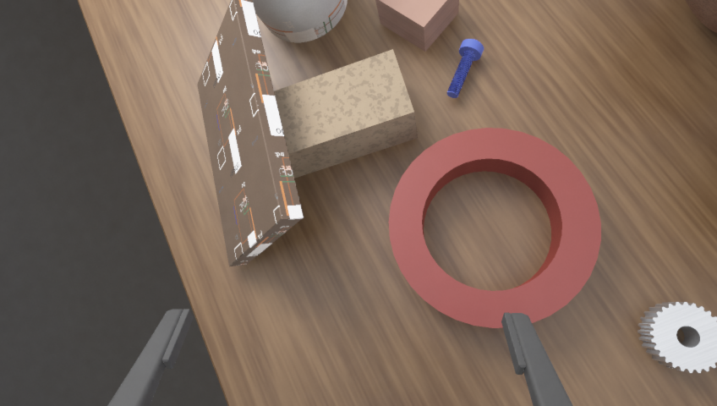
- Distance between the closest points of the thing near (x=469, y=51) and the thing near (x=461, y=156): 31mm
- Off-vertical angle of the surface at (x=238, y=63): 44 deg
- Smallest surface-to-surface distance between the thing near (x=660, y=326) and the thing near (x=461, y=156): 37mm
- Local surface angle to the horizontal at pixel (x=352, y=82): 0 deg
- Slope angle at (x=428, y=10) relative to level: 0 deg
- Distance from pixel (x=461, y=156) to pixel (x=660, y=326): 136mm
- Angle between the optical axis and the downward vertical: 18 deg
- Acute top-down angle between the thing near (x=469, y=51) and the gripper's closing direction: 67 deg
